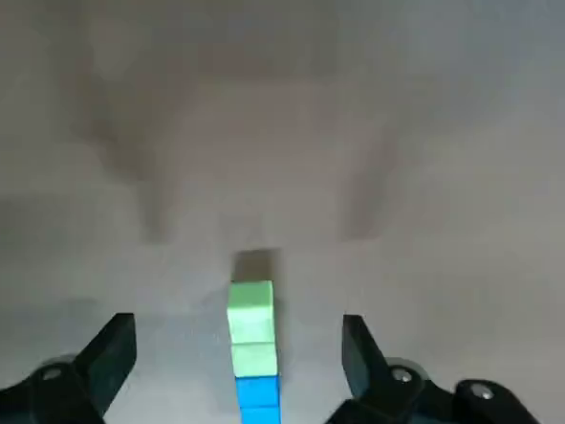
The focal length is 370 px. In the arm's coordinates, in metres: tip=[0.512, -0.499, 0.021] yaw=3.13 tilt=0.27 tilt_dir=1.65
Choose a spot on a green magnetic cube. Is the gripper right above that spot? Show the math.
Green magnetic cube: at (250, 309)
Going straight down, the gripper lands at: (241, 314)
Gap right in the picture ~ 0.004 m
Gap up in the picture ~ 0.003 m
Picture right, in the arm's axes = (cos(yaw), sin(yaw)) = (cos(3.13), sin(3.13)) = (-1.000, 0.012)
Picture up, in the arm's axes = (-sin(yaw), cos(yaw)) = (-0.012, -1.000)
Move = gap right * picture right + gap up * picture up = 0.004 * (-1.000, 0.012) + 0.003 * (-0.012, -1.000) = (-0.004, -0.003) m
New position = tip + move = (0.512, -0.499) + (-0.004, -0.003) = (0.508, -0.502) m
Distance to move = sqrt((-0.004)**2 + (-0.003)**2) = 0.005 m
Lined up (within 0.02 m)? 0.005 < 0.02, so yes
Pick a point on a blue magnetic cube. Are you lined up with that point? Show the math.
Blue magnetic cube: at (259, 395)
Going straight down, the gripper lands at: (241, 314)
Gap right in the picture ~ 0.007 m
Gap up in the picture ~ -0.048 m
Picture right, in the arm's axes = (cos(yaw), sin(yaw)) = (cos(3.13), sin(3.13)) = (-1.000, 0.012)
Picture up, in the arm's axes = (-sin(yaw), cos(yaw)) = (-0.012, -1.000)
Move = gap right * picture right + gap up * picture up = 0.007 * (-1.000, 0.012) + (-0.048) * (-0.012, -1.000) = (-0.006, 0.048) m
New position = tip + move = (0.512, -0.499) + (-0.006, 0.048) = (0.506, -0.451) m
Distance to move = sqrt((-0.006)**2 + 0.048**2) = 0.048 m
Lined up (within 0.02 m)? 0.048 >= 0.02, so no
